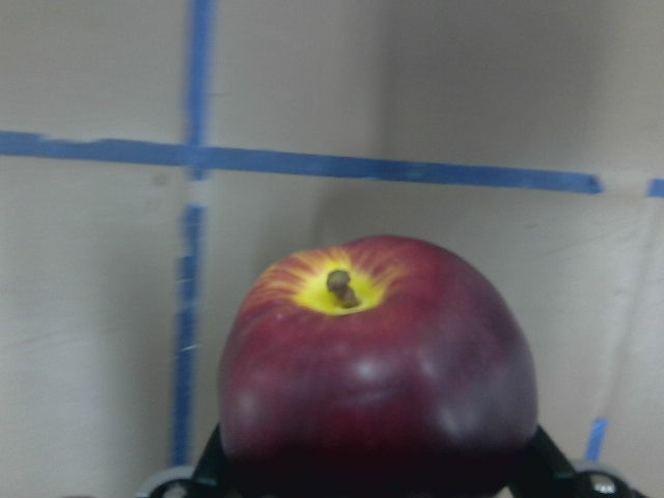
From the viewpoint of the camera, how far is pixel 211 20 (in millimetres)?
206

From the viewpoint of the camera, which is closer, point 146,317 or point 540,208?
point 146,317

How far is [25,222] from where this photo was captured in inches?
8.28

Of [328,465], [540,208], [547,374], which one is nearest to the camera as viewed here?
[328,465]

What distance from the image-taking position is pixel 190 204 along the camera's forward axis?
8.68 inches

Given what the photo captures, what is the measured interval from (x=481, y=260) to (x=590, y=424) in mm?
129

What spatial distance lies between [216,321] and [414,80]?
0.488ft

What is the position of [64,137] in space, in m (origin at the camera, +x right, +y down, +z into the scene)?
(-0.116, -0.049, 0.206)

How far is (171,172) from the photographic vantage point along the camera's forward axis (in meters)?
0.22

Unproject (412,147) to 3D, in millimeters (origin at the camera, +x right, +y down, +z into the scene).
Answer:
(37, -50, 232)

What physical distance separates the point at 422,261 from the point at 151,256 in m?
0.13

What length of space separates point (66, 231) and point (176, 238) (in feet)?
0.15

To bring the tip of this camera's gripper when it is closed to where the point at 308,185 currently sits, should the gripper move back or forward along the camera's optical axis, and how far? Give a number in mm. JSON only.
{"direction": "forward", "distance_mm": 67}

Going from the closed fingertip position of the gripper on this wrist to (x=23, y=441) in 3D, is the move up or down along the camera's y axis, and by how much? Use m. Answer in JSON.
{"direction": "down", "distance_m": 0.034}

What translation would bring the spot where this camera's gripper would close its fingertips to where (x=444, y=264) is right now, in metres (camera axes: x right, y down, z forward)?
(0.028, -0.053, 0.015)

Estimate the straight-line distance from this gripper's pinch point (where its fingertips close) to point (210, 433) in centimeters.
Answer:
12.0

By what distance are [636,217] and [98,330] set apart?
0.28 meters

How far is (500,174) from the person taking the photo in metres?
0.24

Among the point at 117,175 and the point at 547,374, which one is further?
the point at 547,374

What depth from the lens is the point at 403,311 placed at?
13.6 cm

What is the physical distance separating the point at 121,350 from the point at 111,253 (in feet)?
0.15

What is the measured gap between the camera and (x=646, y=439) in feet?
0.97

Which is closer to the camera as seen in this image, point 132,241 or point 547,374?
point 132,241

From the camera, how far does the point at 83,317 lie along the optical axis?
0.22 meters

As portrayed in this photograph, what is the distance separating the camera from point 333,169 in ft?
0.75

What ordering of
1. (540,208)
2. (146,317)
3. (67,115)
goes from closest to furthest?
(67,115), (146,317), (540,208)

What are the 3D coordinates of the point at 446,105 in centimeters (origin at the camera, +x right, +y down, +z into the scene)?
(5.4, -7.0, 23.1)
